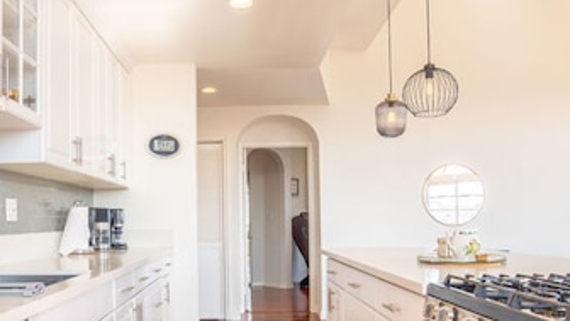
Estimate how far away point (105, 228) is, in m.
3.609
